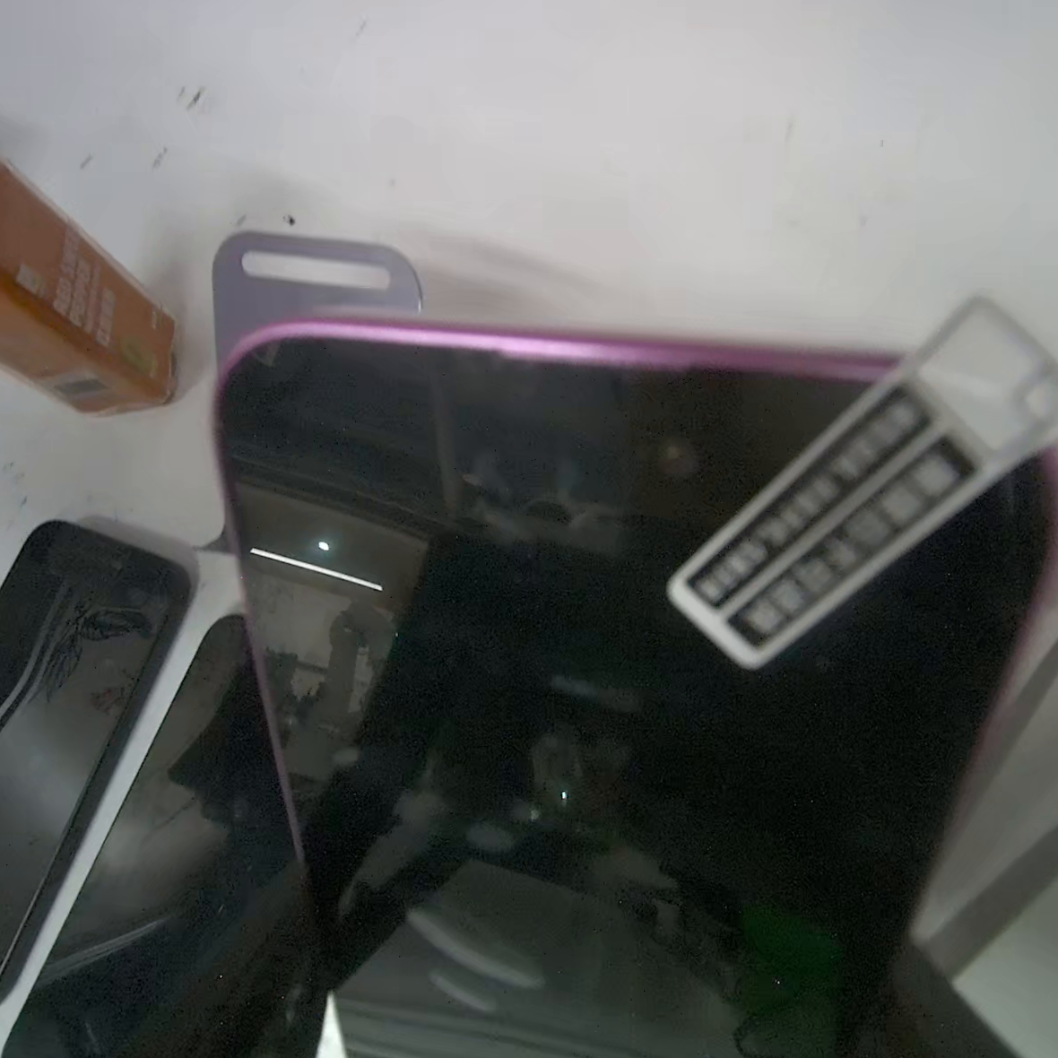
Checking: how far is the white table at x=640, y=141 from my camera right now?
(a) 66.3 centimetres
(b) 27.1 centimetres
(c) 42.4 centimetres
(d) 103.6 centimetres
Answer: b
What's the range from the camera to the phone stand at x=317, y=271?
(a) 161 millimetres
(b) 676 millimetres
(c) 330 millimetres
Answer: a
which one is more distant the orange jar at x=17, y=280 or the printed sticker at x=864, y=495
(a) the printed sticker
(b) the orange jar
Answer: b
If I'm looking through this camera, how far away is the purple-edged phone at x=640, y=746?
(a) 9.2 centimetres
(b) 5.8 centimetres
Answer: b
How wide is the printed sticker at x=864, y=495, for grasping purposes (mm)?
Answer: 11 millimetres
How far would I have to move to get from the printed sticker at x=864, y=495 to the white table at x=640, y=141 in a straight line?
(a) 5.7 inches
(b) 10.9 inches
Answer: b
